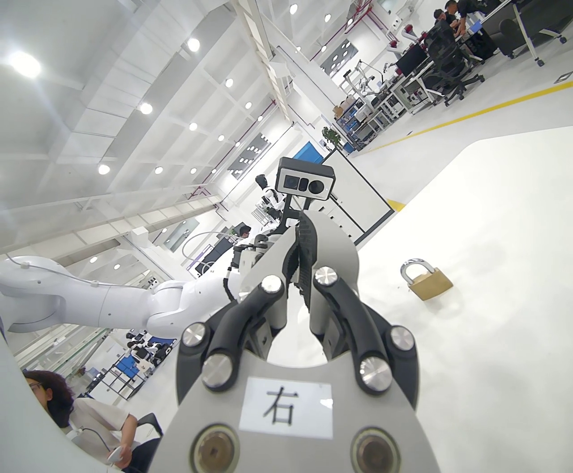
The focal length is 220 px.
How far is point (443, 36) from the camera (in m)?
2.943
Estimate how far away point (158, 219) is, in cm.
514.9
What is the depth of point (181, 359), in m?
0.065
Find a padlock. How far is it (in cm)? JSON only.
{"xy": [426, 282], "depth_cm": 27.2}
